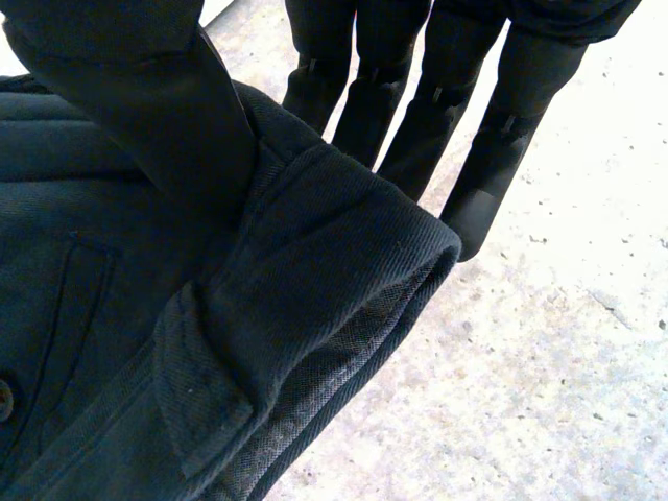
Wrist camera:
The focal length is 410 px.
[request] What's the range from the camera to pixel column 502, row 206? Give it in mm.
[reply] The depth is 640mm.
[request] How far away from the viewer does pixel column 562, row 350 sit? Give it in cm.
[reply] Maybe 57.4cm.
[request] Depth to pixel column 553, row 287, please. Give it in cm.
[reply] Estimated at 59.5cm.
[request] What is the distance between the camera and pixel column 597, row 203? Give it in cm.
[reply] 60.8cm from the camera.
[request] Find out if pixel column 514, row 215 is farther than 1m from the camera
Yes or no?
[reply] no
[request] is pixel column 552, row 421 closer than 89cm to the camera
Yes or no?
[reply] yes
